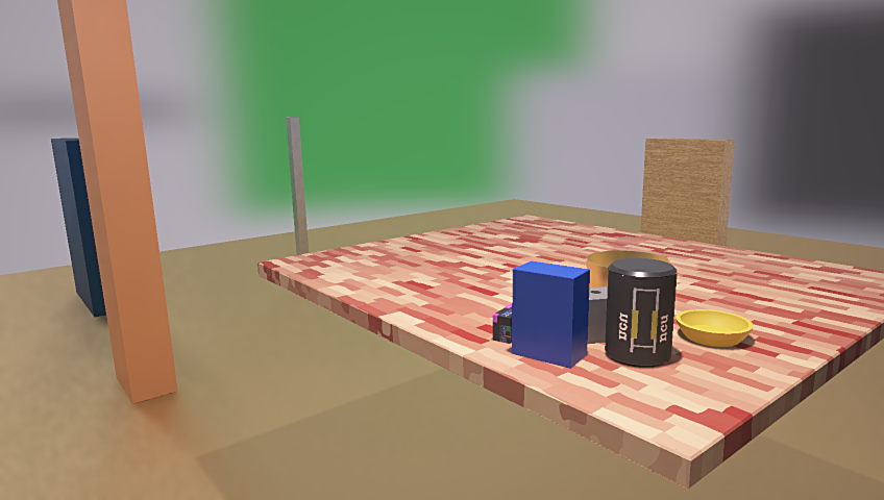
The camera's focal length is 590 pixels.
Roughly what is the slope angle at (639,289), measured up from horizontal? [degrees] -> about 90°
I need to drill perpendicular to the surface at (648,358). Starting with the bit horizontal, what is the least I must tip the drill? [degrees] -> about 0°
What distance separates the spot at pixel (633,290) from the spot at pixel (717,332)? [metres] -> about 0.142m
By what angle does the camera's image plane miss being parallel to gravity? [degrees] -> about 13°
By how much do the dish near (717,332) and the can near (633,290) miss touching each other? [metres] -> about 0.042m
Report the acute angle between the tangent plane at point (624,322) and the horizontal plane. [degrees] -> about 90°
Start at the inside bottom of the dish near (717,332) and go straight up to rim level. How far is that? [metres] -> about 0.017m
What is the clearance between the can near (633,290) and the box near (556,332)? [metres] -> about 0.021m
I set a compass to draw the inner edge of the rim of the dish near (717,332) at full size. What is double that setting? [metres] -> about 0.078m
